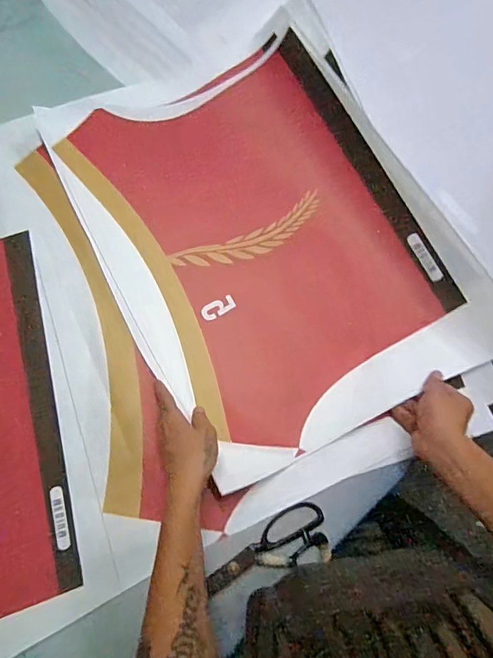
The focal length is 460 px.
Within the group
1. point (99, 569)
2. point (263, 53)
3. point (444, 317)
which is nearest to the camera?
point (99, 569)

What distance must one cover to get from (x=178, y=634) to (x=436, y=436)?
0.334 m

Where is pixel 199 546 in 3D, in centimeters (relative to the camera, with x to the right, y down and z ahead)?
(-4.7, 21.2, 45.5)

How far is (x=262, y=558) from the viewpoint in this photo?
22.23 inches

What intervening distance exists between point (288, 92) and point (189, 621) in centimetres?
71.8

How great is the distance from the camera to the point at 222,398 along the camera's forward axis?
24.51 inches

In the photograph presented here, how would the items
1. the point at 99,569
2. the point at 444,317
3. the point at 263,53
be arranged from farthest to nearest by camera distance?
the point at 263,53
the point at 444,317
the point at 99,569

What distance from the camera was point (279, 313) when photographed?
2.202 feet

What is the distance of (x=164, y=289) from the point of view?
66.2 centimetres

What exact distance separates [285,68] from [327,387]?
0.506m

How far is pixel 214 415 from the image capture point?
612 mm

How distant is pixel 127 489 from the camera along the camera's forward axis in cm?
58.6

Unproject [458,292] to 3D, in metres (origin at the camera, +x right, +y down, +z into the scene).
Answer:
(0.286, -0.050, 0.639)

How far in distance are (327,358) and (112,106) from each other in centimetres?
55.5

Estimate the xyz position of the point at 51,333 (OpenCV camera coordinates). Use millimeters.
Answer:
(-277, 6, 636)

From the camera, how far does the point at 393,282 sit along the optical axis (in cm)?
67.2

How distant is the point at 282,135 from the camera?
0.724 metres

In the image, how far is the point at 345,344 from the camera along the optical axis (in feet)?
2.180

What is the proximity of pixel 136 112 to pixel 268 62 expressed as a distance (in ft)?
0.767

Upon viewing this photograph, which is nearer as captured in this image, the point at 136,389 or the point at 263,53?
the point at 136,389

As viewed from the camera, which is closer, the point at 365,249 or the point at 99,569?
the point at 99,569

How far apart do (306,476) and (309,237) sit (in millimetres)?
339

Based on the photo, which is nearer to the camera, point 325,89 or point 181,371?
point 181,371
